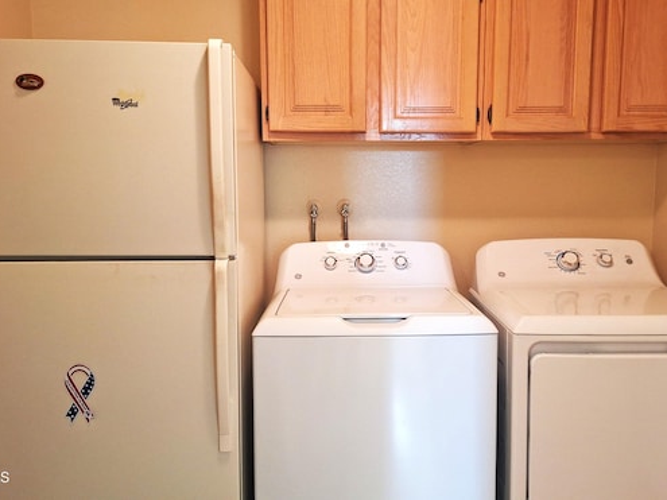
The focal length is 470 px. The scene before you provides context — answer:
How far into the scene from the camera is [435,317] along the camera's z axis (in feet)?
4.14

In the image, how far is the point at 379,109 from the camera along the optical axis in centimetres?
158

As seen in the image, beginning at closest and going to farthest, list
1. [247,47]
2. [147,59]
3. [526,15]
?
1. [147,59]
2. [526,15]
3. [247,47]

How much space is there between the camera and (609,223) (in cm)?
191

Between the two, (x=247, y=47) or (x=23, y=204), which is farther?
(x=247, y=47)

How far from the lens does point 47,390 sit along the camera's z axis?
4.19 ft

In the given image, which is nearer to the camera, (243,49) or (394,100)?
(394,100)

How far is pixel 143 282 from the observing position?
1251 millimetres

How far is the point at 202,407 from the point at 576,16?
5.56 ft

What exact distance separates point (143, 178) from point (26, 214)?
12.2 inches

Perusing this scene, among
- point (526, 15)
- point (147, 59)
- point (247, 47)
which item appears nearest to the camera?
point (147, 59)

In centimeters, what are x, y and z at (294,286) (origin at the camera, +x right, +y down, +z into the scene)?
(-14, 13, 172)

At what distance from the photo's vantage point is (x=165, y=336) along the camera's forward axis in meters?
1.26

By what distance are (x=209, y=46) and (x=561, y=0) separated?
45.8 inches

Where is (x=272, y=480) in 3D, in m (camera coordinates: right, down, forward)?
(-0.16, 0.62, 1.28)

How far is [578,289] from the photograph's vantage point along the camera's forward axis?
1.66 metres

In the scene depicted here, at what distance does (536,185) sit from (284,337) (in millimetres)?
1281

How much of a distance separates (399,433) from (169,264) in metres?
0.76

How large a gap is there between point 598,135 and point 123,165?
4.99 feet

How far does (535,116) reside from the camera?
1564mm

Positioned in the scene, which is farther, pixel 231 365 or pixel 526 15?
pixel 526 15

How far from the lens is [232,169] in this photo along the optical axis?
1.27m

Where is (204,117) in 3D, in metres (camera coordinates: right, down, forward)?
(-0.33, -0.34, 1.22)
